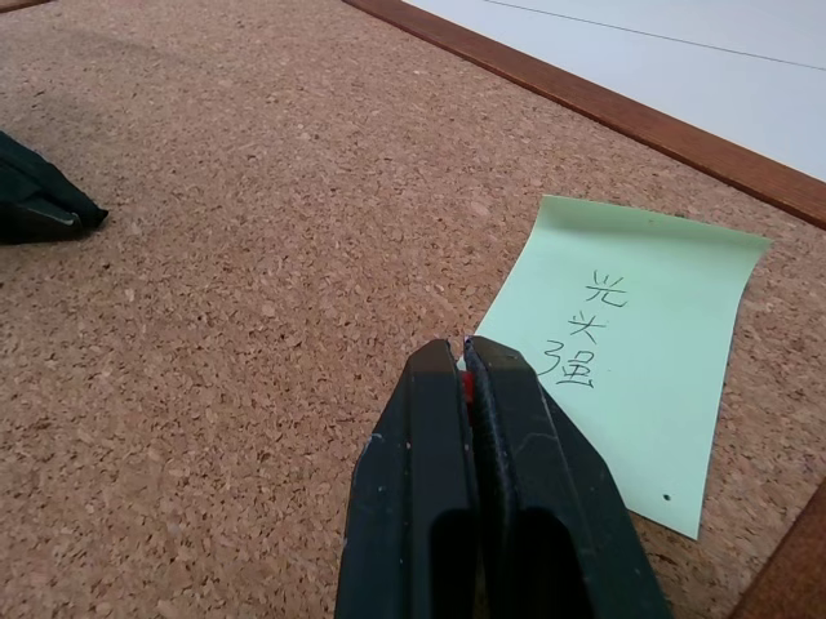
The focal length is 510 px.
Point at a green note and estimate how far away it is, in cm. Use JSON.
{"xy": [617, 302], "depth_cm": 12.1}
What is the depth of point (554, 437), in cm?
6.8
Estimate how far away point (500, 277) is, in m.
0.127
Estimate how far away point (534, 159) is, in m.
0.160
